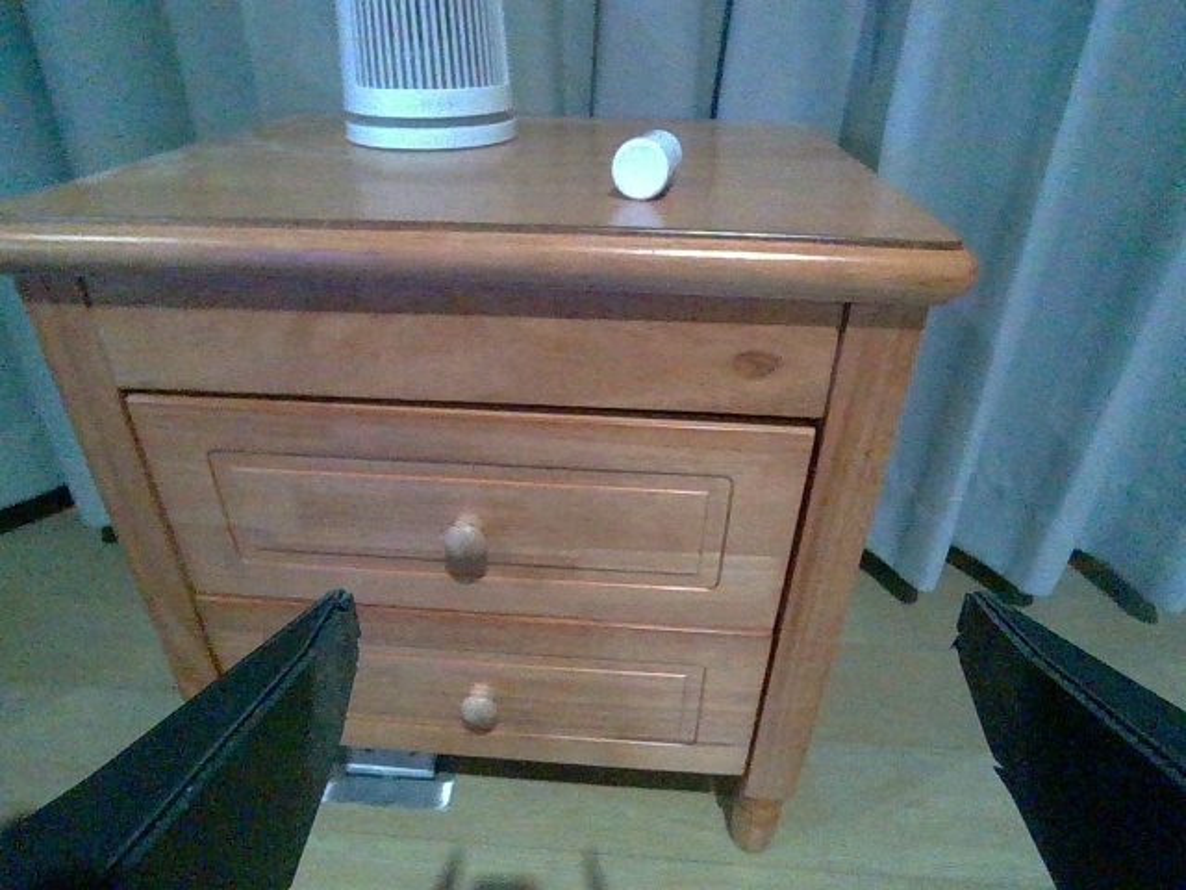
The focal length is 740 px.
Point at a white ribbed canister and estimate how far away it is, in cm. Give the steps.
Position in the image: (425, 71)
Edges: (341, 78), (508, 69)
Apparent size = √((508 − 341)² + (78 − 69)²) = 167 px
True size ≈ 12.1 cm
Distance from the camera = focal length × true size / apparent size = 740 × 12.1 / 167 = 53.6 cm
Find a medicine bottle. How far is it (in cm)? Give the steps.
Position in the image: (645, 164)
Edges: (618, 150), (671, 176)
Apparent size = √((671 − 618)² + (176 − 150)²) = 59 px
True size ≈ 3.1 cm
Distance from the camera = focal length × true size / apparent size = 740 × 3.1 / 59 = 38.9 cm
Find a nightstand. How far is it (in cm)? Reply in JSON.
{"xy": [556, 260], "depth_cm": 33.5}
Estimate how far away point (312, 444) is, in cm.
41.0
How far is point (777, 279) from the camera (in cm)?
33.3
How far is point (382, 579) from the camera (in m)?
0.462
